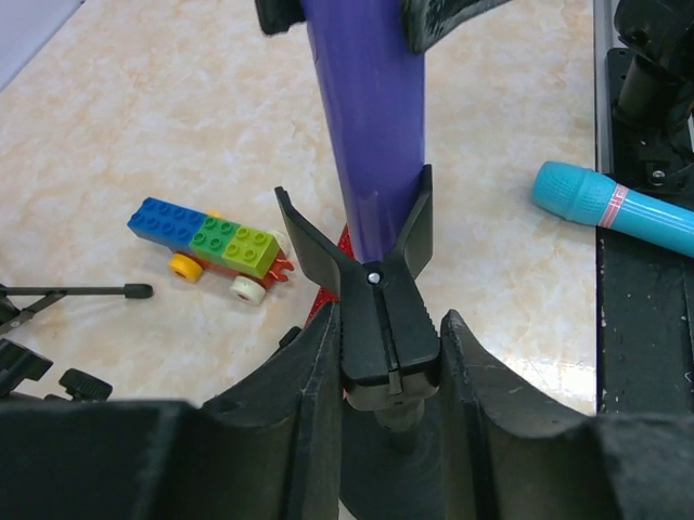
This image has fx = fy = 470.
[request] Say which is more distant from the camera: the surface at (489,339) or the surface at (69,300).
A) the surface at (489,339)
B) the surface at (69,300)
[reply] B
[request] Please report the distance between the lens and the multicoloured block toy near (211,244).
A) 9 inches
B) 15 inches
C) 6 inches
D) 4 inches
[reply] B
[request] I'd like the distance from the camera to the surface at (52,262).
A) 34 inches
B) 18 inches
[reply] B
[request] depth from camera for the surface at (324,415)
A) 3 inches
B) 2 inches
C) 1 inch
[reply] A
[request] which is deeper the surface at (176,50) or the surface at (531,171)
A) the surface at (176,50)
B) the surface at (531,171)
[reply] A
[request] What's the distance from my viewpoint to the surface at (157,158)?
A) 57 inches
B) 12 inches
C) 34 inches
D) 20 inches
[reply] D
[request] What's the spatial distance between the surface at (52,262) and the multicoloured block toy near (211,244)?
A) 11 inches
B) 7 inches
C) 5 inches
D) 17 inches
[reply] B
